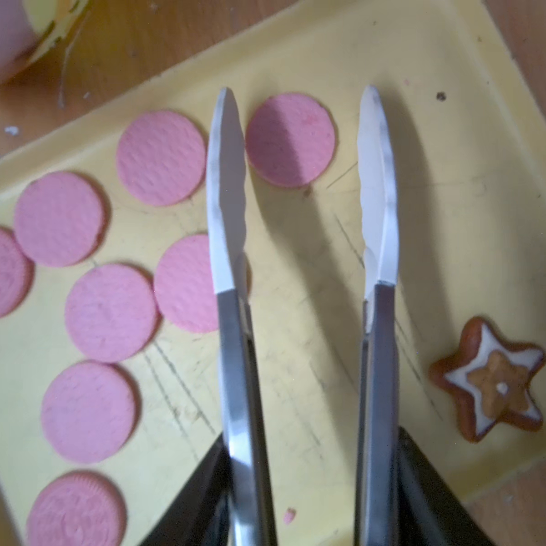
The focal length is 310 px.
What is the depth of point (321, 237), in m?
0.149
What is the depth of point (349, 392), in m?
0.145
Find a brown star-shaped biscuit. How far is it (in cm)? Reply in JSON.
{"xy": [488, 372], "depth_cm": 13.2}
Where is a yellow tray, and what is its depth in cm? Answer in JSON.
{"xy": [507, 249], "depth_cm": 14.7}
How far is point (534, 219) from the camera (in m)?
0.148
